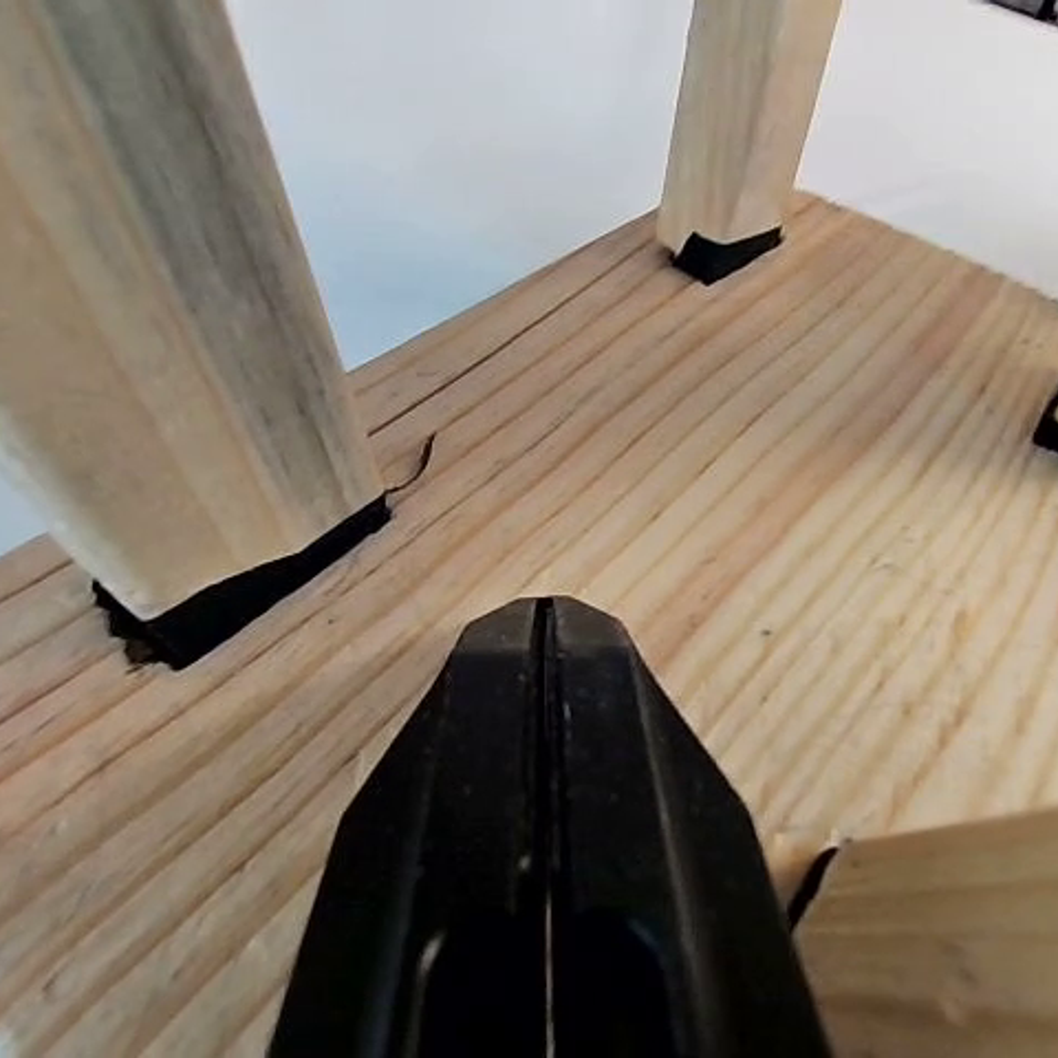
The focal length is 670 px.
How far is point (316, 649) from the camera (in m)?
0.105
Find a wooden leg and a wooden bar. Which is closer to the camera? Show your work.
Wooden leg: at (757, 54), depth ~ 14.6 cm
Wooden bar: at (42, 181), depth ~ 6.4 cm
Comparison: 6.4 < 14.6
Closer to the camera: wooden bar
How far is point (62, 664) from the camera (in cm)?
10.0
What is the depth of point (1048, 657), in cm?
11.8
